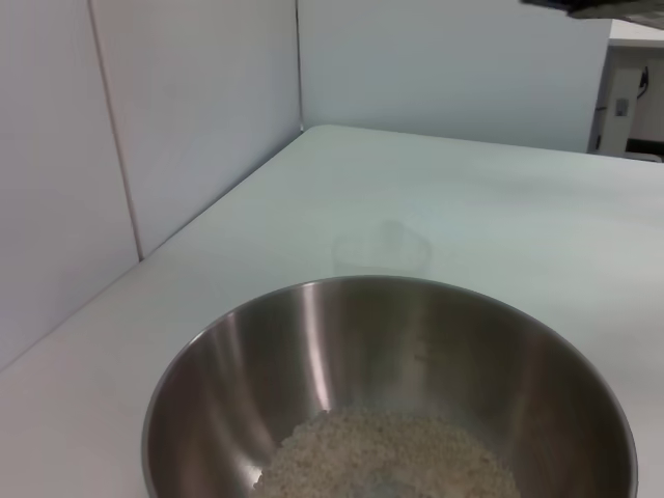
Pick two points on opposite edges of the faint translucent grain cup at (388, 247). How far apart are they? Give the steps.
True size ≈ 9.2 cm
Edges: (333, 246), (431, 248)
Size in pixels = √((431 - 333)² + (248 - 246)²) = 98 px
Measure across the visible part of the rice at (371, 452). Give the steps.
True size ≈ 12.8 cm
Edges: (275, 452), (492, 452)
Size in pixels = 492 - 275 = 217 px
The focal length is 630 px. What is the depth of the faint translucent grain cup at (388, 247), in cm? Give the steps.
Distance = focal length · true size / size in pixels = 630 · 9.2 / 98 = 59.1 cm
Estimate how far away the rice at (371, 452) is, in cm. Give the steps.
Distance = focal length · true size / size in pixels = 630 · 12.8 / 217 = 37.2 cm
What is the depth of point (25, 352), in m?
0.479
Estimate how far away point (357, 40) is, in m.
0.828
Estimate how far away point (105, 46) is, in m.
0.496
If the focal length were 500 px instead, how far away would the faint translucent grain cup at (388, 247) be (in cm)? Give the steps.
Distance = focal length · true size / size in pixels = 500 · 9.2 / 98 = 46.9 cm
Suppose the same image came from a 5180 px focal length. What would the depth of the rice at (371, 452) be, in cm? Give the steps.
Distance = focal length · true size / size in pixels = 5180 · 12.8 / 217 = 305.5 cm
